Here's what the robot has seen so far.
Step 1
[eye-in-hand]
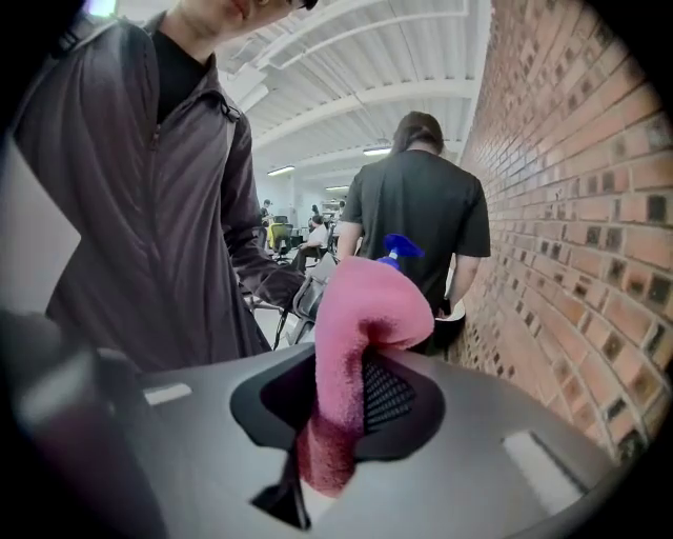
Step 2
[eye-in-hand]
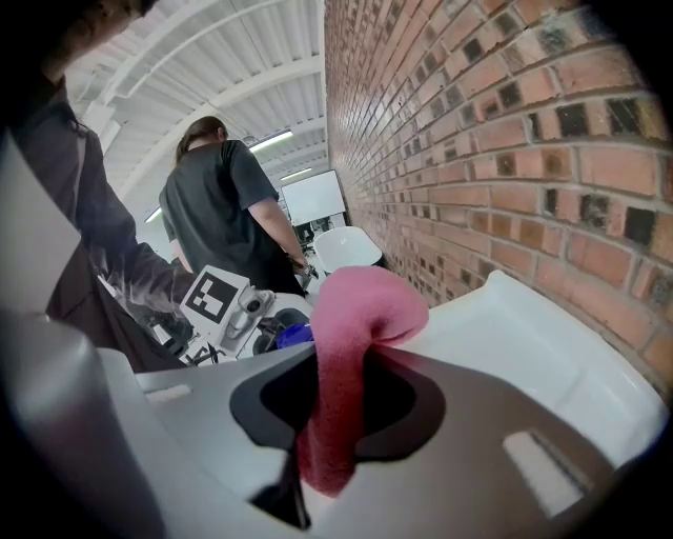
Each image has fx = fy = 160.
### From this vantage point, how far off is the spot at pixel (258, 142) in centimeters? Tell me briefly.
About 220.8 cm from the camera.

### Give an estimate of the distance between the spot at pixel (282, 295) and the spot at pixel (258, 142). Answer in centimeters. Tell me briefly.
Somewhere around 325.0 cm.

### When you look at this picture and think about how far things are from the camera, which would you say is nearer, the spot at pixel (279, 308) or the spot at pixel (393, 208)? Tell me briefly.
The nearer one is the spot at pixel (279, 308).

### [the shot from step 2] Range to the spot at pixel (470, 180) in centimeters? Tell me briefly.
It's roughly 29.2 cm from the lens.

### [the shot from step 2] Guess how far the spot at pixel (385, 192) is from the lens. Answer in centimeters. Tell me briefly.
Depth: 89.5 cm.

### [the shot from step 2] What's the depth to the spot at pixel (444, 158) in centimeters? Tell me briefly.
Maybe 34.7 cm.

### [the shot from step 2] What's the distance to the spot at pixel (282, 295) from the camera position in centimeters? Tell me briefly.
21.7 cm or so.

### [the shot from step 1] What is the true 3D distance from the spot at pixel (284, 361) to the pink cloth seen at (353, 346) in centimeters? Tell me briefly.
approx 3.7 cm

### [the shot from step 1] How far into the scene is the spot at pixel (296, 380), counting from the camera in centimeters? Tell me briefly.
Depth: 6.9 cm.

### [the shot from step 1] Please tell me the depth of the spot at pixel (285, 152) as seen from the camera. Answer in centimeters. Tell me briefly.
It's about 347.5 cm away.

